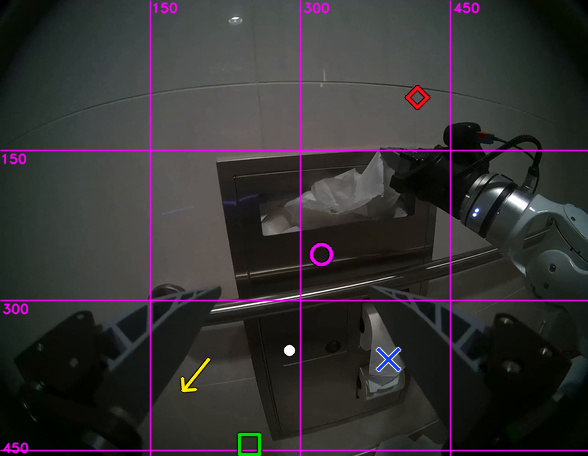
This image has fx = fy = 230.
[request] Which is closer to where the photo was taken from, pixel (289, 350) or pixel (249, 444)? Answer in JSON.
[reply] {"result": "pixel (289, 350)"}
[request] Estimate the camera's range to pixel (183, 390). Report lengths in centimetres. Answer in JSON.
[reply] {"result_cm": 46.0}
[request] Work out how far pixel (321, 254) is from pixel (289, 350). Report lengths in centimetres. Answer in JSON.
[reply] {"result_cm": 22.8}
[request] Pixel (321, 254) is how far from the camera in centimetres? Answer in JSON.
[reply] {"result_cm": 43.9}
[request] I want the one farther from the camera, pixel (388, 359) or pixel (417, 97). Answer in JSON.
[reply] {"result": "pixel (388, 359)"}
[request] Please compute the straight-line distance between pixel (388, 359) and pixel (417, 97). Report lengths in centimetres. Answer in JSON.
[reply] {"result_cm": 55.8}
